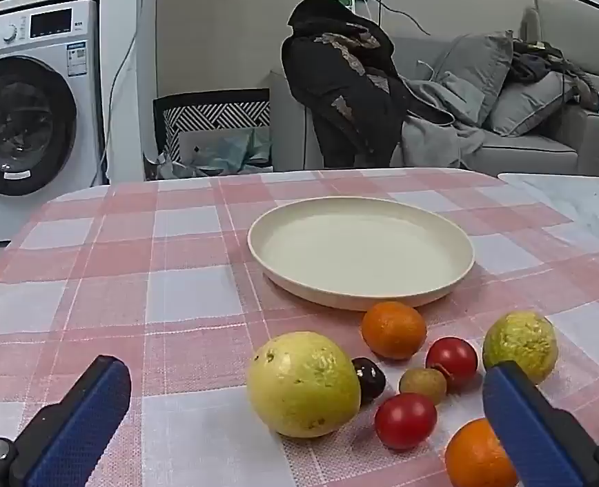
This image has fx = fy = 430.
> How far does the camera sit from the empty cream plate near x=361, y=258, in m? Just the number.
0.4
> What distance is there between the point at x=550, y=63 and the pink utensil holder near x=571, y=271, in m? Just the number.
Pink utensil holder not found.
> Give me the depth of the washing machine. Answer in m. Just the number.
1.4
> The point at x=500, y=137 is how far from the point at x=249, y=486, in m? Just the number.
1.7
